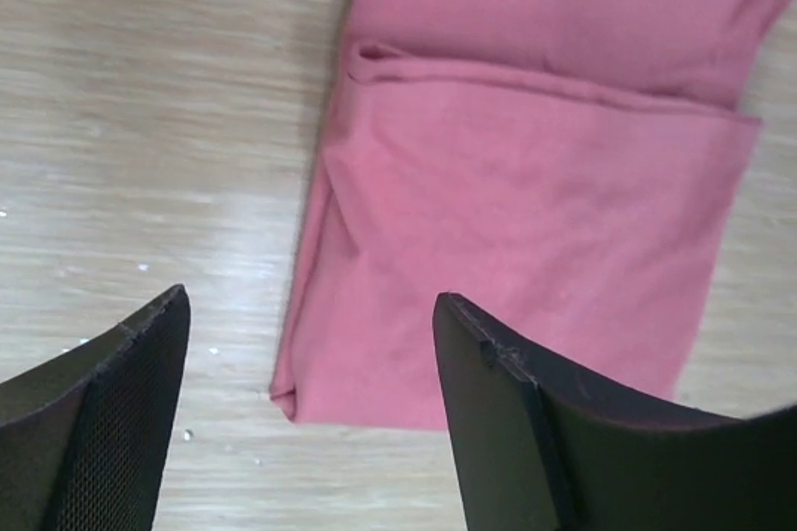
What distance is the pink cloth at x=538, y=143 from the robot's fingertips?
19.4 centimetres
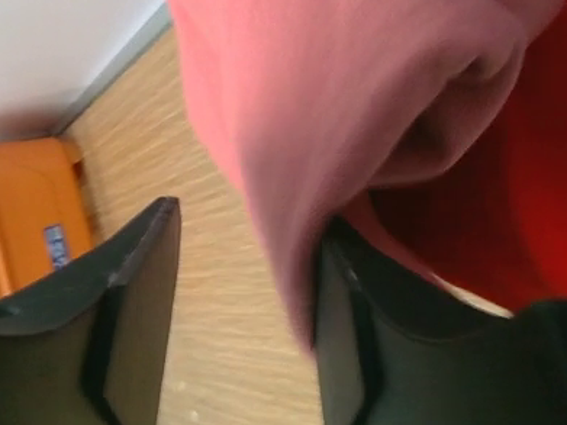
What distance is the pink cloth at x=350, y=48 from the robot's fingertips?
5.0 centimetres
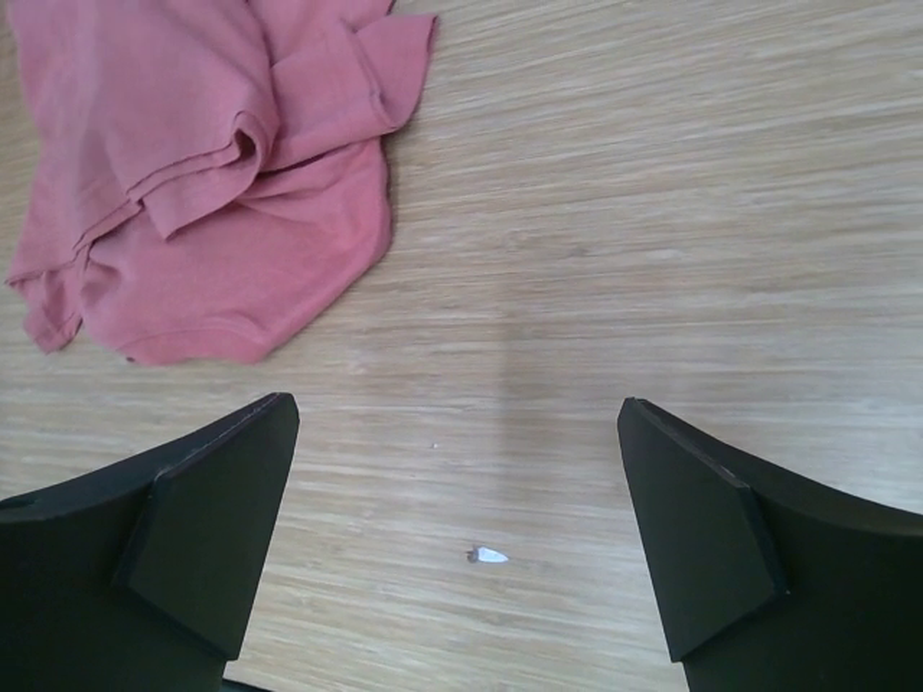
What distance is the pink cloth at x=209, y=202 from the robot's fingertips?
23.8 centimetres
